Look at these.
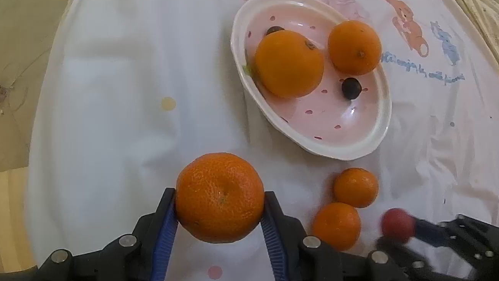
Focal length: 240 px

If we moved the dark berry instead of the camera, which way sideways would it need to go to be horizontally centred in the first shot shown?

Left

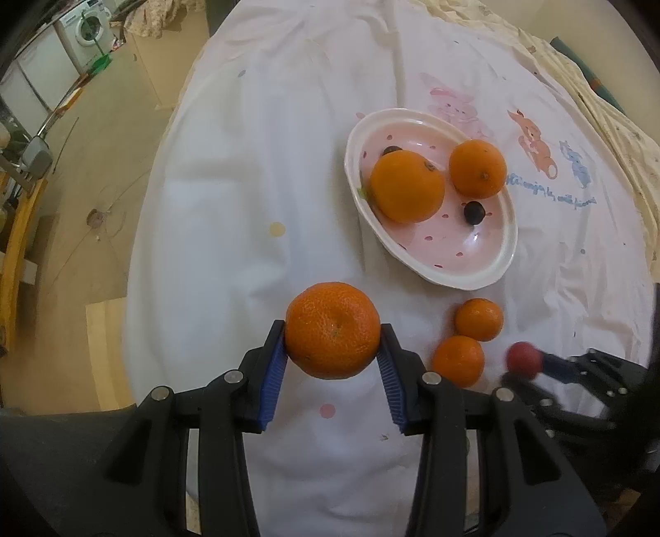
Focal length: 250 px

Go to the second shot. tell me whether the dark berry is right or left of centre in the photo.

Right

